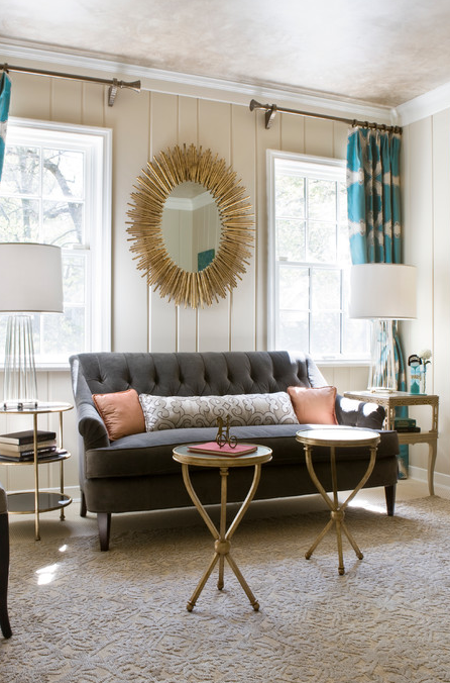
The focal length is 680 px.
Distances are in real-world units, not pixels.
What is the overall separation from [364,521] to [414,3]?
2.71 metres

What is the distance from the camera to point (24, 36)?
12.8 ft

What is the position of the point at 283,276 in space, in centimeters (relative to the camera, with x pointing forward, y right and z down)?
(490, 42, -47)

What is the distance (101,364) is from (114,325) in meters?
0.50

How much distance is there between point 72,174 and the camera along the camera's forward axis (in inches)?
169

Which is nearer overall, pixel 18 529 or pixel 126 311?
pixel 18 529

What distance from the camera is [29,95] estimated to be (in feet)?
13.4

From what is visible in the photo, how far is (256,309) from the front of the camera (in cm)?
473

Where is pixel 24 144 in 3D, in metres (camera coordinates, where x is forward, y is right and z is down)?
(4.13, -1.23, -1.20)

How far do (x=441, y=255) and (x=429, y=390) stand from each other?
0.95 meters

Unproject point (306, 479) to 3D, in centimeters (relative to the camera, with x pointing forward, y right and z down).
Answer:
(352, 42, 71)

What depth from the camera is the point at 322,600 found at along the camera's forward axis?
2.51 m

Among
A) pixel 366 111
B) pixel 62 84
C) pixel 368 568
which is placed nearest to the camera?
pixel 368 568

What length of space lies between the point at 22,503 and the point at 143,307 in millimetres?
1466

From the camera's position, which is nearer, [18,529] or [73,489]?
[18,529]

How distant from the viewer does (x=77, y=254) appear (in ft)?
14.0

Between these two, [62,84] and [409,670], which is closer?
[409,670]

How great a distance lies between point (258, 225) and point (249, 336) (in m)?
0.78

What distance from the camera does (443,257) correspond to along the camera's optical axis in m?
4.69

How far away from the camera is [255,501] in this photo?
3963 mm

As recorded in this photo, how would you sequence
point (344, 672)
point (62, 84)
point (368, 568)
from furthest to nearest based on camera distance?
point (62, 84) → point (368, 568) → point (344, 672)

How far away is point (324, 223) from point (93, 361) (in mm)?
2163

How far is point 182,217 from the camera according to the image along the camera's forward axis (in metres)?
4.48
